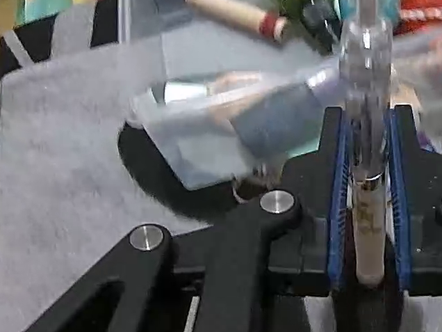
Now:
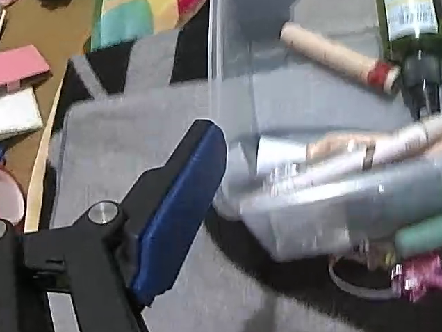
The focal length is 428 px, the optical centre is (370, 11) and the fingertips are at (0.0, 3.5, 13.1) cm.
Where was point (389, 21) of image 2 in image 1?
out of view
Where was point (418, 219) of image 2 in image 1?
[302, 138]
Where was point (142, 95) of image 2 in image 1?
[66, 59]
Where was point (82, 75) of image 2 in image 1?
[12, 48]
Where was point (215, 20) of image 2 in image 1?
out of view
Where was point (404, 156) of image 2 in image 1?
[284, 81]
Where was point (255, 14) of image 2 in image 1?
out of view
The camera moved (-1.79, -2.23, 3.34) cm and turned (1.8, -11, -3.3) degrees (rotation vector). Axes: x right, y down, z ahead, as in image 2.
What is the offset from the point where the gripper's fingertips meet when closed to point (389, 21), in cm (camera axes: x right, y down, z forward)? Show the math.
Same point in image 1: out of view, so can't triangulate
Depth by eye ≈ 24.4 cm
Right of the camera = (x - centre x) × depth / focal length = (389 - 370) × 24.4 / 428 = 1.1 cm
Down from the camera = (y - centre y) × depth / focal length = (21 - 11) × 24.4 / 428 = 0.6 cm
From the fingertips = (right, down, depth) - fingertips = (1.1, 0.6, 24.4) - (0.0, 3.5, 13.1) = (1.1, -2.9, 11.3) cm
Between the fingers? no
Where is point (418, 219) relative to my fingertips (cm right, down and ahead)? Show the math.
Same point in image 1: (302, 138)
Lens distortion: too large to triangulate
Depth by eye ≈ 17.1 cm
Right of the camera ≈ 2.1 cm
Down from the camera ≈ 9.1 cm
From the fingertips = (right, down, depth) - fingertips = (2.1, 9.1, 17.1) - (0.0, 3.5, 13.1) = (2.1, 5.6, 4.0) cm
Between the fingers? no
